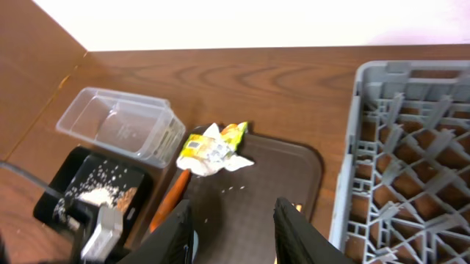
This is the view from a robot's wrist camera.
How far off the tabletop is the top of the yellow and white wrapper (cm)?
3.6 cm
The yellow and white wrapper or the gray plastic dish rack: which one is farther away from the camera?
the yellow and white wrapper
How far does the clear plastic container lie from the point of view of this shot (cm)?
61.1 cm
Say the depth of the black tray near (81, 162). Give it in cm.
62.7 cm
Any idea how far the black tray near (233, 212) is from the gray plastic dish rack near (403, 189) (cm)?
27.3 cm
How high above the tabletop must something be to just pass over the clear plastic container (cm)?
9.7 cm
